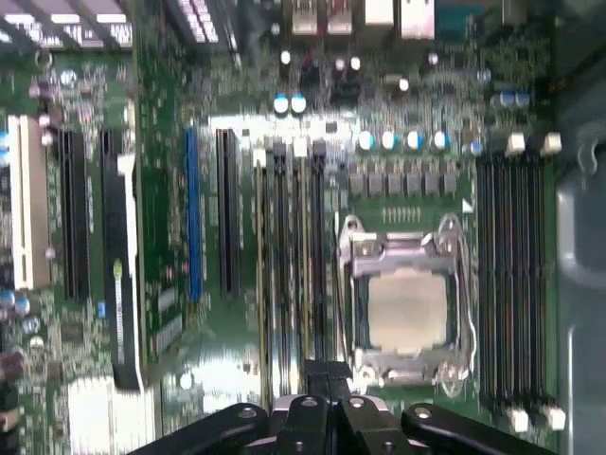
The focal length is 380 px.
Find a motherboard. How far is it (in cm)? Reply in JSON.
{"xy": [327, 187], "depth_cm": 20.8}
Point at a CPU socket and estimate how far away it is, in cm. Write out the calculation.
Pixel: (407, 334)
Opposite edges: (407, 232), (407, 384)
Span in pixels = 384 - 232 = 152 px
True span: about 8.4 cm
Distance = focal length * true span / span in pixels = 380 * 8.4 / 152 = 21.0 cm
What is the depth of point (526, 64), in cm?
21.3
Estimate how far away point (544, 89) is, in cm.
21.4
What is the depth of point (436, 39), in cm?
20.8
